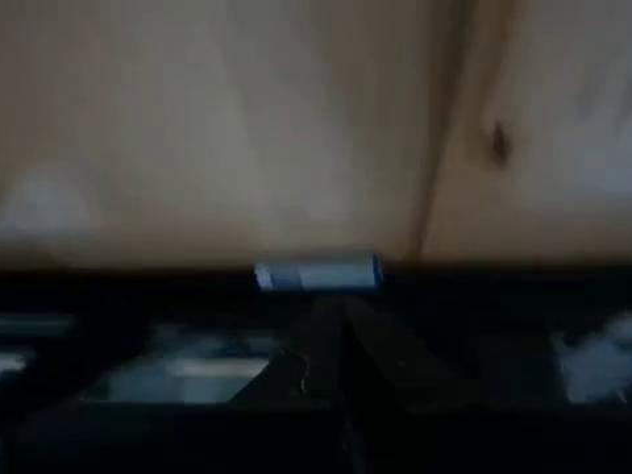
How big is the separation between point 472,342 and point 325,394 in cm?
9.7

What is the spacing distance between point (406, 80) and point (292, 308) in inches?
4.03

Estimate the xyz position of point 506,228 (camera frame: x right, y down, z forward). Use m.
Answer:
(0.058, -0.003, 0.133)

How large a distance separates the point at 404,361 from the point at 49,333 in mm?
167

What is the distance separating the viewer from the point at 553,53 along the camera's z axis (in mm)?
81

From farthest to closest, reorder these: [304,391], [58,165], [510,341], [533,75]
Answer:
1. [510,341]
2. [58,165]
3. [533,75]
4. [304,391]

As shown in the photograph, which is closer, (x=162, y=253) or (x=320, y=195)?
(x=320, y=195)

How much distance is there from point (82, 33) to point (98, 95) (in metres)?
0.015

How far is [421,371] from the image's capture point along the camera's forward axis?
67 mm

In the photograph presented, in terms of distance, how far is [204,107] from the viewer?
94 mm

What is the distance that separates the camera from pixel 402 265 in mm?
155

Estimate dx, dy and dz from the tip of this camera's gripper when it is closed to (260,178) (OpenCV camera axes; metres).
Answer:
(-0.020, -0.035, 0.005)

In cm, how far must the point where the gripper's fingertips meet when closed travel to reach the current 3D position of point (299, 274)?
5.1

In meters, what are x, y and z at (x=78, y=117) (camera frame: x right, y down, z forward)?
(-0.056, -0.028, 0.097)

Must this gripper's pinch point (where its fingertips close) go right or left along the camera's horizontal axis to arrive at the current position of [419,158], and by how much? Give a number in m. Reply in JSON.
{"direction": "right", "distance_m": 0.020}

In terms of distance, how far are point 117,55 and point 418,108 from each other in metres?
0.063

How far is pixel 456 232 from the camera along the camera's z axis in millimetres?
135

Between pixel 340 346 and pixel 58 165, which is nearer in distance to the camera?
pixel 340 346

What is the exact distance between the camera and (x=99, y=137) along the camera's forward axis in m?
0.102

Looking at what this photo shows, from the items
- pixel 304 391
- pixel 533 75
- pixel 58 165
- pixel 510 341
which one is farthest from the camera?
pixel 510 341

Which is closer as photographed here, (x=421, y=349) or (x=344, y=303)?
(x=421, y=349)

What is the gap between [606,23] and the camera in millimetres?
76

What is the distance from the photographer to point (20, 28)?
77mm

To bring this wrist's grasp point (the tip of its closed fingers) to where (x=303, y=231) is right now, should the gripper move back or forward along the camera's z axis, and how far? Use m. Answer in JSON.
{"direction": "forward", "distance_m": 0.028}

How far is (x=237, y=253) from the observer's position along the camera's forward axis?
0.151m

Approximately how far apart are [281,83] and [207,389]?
0.133 m

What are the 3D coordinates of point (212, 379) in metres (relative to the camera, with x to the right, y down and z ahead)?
(-0.043, 0.059, 0.173)
